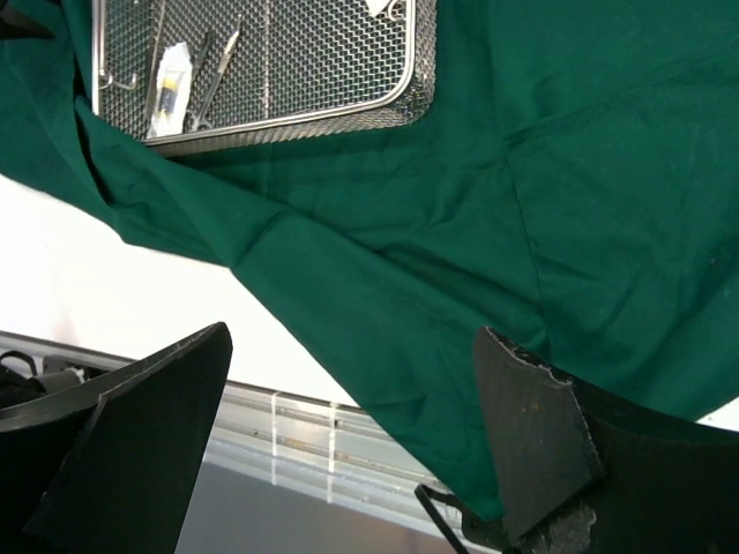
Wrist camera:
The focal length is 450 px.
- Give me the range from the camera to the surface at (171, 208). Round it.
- Roughly 45 cm.
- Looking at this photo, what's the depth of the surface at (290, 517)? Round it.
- I'd estimate 45 cm.
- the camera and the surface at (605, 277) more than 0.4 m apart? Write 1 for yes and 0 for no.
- 0
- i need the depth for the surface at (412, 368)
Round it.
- It's about 37 cm away.
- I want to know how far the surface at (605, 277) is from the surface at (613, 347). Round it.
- It comes to 5 cm.
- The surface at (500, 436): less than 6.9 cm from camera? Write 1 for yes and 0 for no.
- 0
